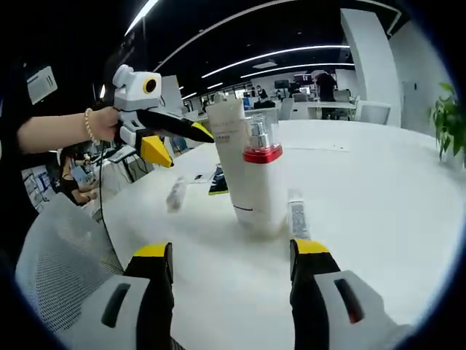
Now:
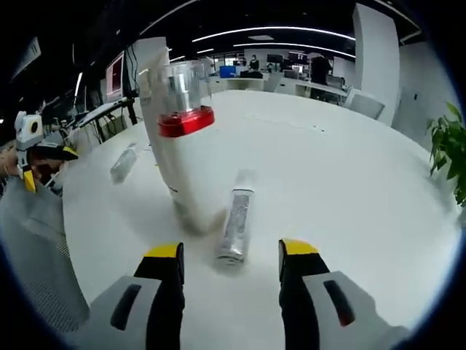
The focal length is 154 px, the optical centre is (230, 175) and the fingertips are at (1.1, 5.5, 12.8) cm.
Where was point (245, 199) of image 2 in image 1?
[300, 207]
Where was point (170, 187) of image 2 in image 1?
[240, 207]
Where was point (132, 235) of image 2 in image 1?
[202, 251]
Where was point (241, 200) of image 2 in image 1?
[298, 209]
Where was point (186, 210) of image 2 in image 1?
[253, 225]
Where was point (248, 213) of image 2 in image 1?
[306, 216]
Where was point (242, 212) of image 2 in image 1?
[302, 217]
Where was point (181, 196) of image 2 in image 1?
[254, 213]
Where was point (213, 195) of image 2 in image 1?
[281, 206]
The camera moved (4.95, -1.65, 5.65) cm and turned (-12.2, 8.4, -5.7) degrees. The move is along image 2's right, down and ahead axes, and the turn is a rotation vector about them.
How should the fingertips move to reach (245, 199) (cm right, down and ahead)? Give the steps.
Match in image 1: (300, 207)
Lens distortion: too large to triangulate
Estimated depth ≈ 16.8 cm
Right of the camera = (x − centre x) × depth ÷ focal length = (245 − 230) × 16.8 ÷ 154 = 1.6 cm
Down from the camera = (y − centre y) × depth ÷ focal length = (199 − 175) × 16.8 ÷ 154 = 2.6 cm
From the fingertips = (right, down, depth) − fingertips = (1.6, 2.6, 16.8) − (1.1, 5.5, 12.8) = (0.5, -2.9, 4.0) cm
Between the fingers? no
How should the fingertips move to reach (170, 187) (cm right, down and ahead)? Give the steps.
Match in image 1: (240, 207)
Lens distortion: too large to triangulate
Estimated depth ≈ 17.9 cm
Right of the camera ≈ -7.5 cm
Down from the camera ≈ 1.4 cm
From the fingertips = (right, down, depth) − fingertips = (-7.5, 1.4, 17.9) − (1.1, 5.5, 12.8) = (-8.6, -4.1, 5.1) cm
Between the fingers? no
